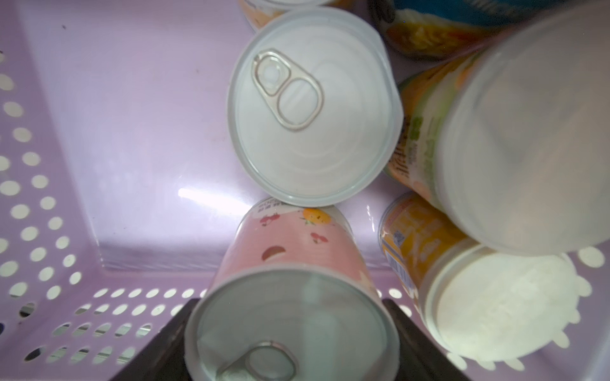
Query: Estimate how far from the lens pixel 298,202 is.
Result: approximately 10.6 cm
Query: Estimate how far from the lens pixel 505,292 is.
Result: approximately 9.9 cm
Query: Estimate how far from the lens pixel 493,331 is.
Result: approximately 10.6 cm
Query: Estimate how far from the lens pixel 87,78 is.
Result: approximately 15.1 cm
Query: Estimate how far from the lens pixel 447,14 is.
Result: approximately 8.9 cm
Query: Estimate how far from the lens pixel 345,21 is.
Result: approximately 8.4 cm
